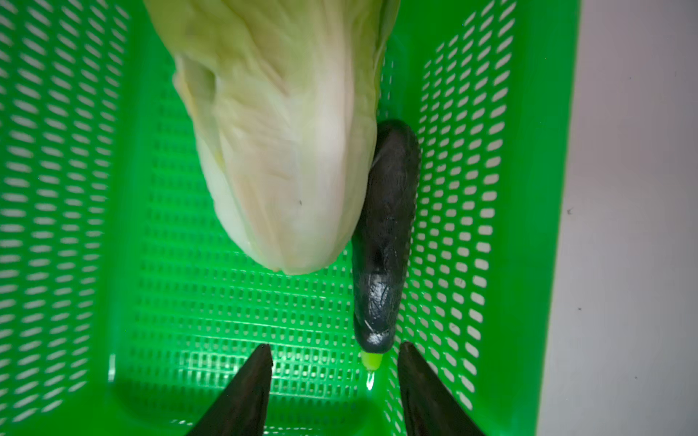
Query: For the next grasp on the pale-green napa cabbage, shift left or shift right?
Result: left
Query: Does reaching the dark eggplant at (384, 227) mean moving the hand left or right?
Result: right
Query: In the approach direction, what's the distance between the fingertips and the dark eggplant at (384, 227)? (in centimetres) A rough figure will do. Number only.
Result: 7
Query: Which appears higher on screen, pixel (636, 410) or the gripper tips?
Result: the gripper tips
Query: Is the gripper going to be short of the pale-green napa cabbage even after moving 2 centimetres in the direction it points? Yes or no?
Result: yes
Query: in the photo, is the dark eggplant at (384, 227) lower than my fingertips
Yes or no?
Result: no
